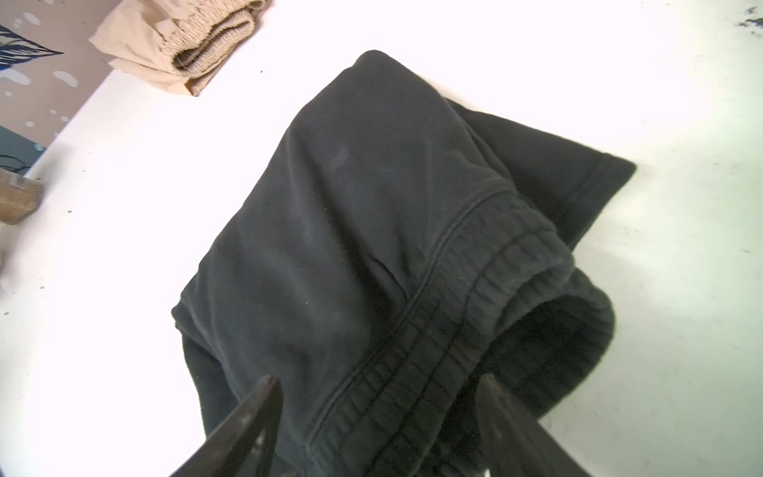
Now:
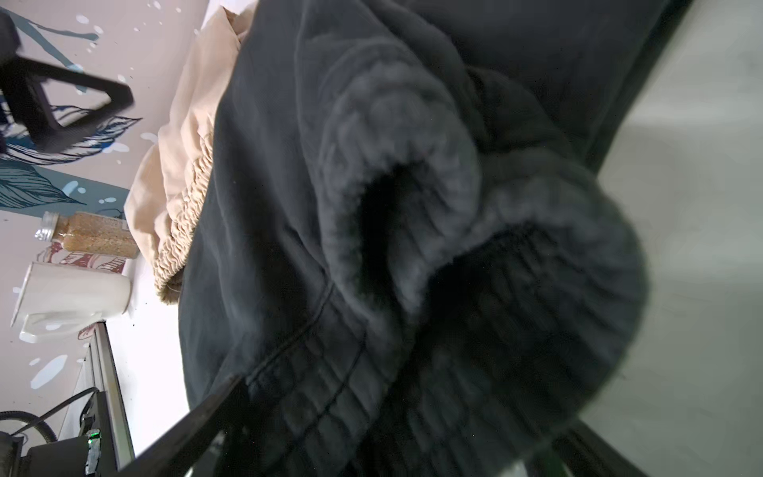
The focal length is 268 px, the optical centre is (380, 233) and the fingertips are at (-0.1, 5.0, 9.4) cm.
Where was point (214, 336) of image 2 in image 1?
[287, 335]
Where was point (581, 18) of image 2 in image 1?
[571, 186]
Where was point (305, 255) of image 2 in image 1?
[393, 283]
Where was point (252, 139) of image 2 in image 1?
[330, 173]
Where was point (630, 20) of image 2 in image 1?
[593, 198]
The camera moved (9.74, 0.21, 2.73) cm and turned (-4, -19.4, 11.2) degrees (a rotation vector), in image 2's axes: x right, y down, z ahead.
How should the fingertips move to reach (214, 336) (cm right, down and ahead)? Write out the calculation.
Match in image 1: (287, 335)
Lens distortion: small
Without the rotation = (287, 335) rotated by (4, 19.4, -11.2) degrees = (400, 317)
Shift in x = 400 − 214 = 186 px
Pixels from centre = 400 − 380 = 20 px
Depth = (focal length × move right − pixels from centre × move ahead) / shift = (268 × 9.74 − 20 × 2.73) / 186 = (2610.32 − 54.6) / 186 = 2555.72 / 186 = 13.7 cm
Right of the camera ≈ -8.5 cm
Down from the camera ≈ 5.0 cm
From the fingertips = (right, down, depth) − fingertips = (-8.5, 5.0, 13.7) − (-0.1, 5.0, 9.4) = (-8.4, 0.0, 4.3) cm
Between the fingers? no
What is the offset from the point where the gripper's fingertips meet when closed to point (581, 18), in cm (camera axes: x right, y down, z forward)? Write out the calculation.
Match in image 1: (571, 186)
Lens distortion: small
Without the rotation = (571, 186) rotated by (4, 19.4, -11.2) degrees = (745, 79)
Shift in x = 745 − 581 = 164 px
Pixels from centre = 745 − 380 = 365 px
Depth = (focal length × move right − pixels from centre × move ahead) / shift = (268 × 9.74 − 365 × 2.73) / 164 = (2610.32 − 996.45) / 164 = 1613.87 / 164 = 9.8 cm
Right of the camera ≈ 7.4 cm
Down from the camera ≈ -7.4 cm
From the fingertips = (right, down, depth) − fingertips = (7.4, -7.4, 9.8) − (-0.1, 5.0, 9.4) = (7.5, -12.4, 0.4) cm
Between the fingers? no
